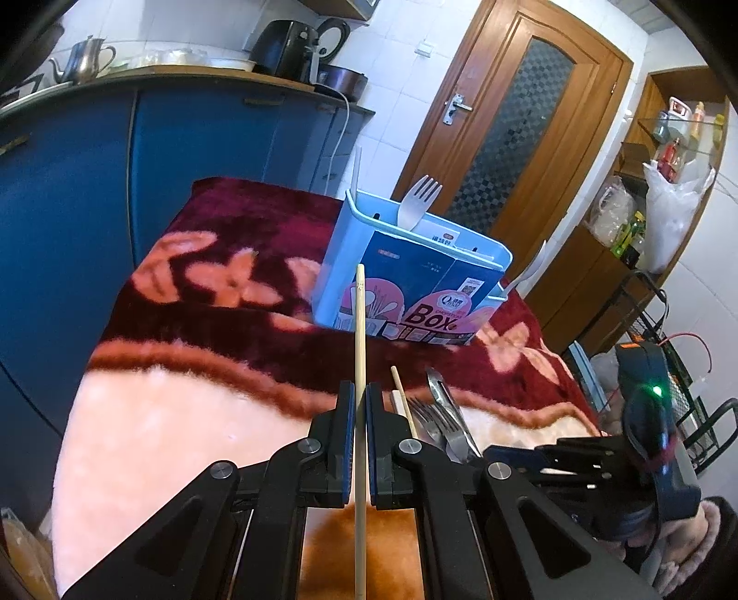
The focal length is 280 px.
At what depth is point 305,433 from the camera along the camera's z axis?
0.18m

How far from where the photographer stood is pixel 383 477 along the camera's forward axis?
0.07m

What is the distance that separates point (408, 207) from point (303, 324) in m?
0.14

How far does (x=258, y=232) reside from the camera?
33.2 cm

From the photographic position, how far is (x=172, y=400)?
0.15 m

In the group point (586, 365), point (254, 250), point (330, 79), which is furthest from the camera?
point (330, 79)

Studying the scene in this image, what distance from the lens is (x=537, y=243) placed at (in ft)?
4.30

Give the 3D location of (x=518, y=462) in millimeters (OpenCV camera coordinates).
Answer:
(115, 108, 168)

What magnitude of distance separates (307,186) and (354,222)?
42.17 inches

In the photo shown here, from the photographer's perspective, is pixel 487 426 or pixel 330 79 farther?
pixel 330 79

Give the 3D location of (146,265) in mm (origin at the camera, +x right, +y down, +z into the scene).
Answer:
(-225, -52, 230)

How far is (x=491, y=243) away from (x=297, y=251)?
0.23m

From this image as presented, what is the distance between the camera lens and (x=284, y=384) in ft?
0.65

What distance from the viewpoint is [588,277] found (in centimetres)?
88.2

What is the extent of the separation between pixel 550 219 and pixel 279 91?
1.39 metres

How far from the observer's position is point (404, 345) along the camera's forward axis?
10.85 inches

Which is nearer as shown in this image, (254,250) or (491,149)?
(254,250)

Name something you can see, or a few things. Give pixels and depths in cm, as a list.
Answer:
- pale wooden chopstick (360, 332): 13.8 cm
